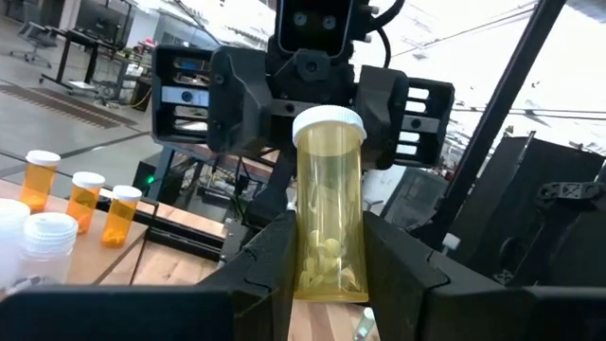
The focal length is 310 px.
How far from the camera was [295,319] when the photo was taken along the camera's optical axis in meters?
0.56

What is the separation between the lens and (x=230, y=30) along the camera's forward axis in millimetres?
4812

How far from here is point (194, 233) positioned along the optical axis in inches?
26.44

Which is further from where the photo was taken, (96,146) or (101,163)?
(96,146)

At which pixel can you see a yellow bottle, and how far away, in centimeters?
(329, 213), 9.7 centimeters

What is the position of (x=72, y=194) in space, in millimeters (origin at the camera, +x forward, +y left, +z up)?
(303, 232, -22)

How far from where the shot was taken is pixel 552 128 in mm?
3643

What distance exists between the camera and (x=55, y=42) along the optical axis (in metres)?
4.84

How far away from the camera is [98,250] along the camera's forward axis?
306 millimetres

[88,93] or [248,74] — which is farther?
[88,93]

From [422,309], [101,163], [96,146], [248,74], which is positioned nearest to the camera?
[422,309]

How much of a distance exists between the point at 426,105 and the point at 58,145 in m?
3.53

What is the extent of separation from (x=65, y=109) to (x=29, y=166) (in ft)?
14.89

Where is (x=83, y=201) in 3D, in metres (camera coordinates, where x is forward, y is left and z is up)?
(0.309, 0.225, -0.029)

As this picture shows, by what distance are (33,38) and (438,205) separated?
650.7cm

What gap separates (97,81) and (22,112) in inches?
82.56

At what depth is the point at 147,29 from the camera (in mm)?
4754

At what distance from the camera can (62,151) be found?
2.73 m
